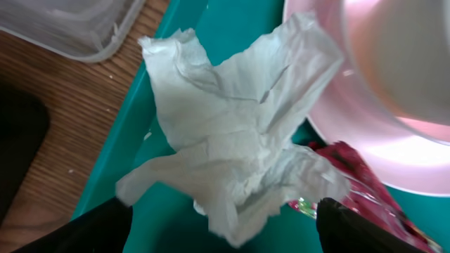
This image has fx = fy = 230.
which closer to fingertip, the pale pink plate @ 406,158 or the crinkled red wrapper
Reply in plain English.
The crinkled red wrapper, it's closer.
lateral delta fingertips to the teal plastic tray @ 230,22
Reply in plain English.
Just about 4 mm to the right.
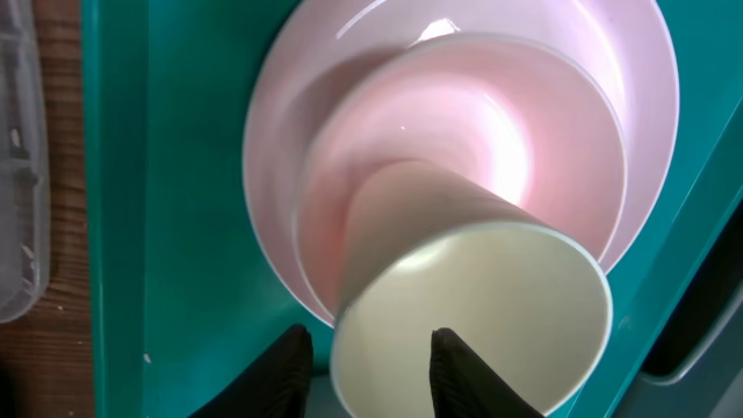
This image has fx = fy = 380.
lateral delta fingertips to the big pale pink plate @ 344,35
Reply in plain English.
Just about 10 mm to the left.
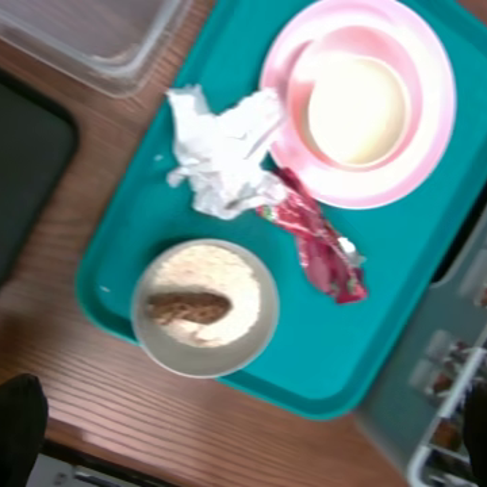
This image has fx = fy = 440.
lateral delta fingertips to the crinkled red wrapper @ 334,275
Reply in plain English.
Just about 71 mm to the right.
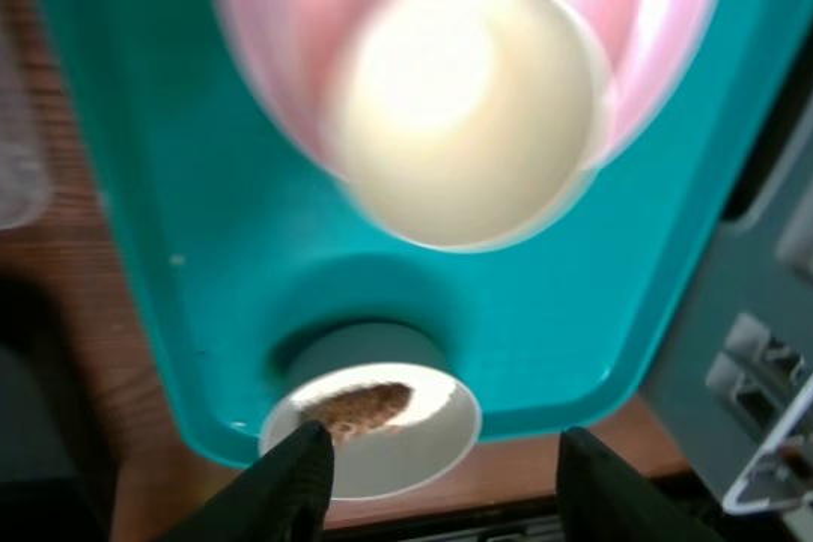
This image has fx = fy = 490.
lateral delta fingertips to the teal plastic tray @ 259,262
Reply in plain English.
Just about 94 mm to the left.
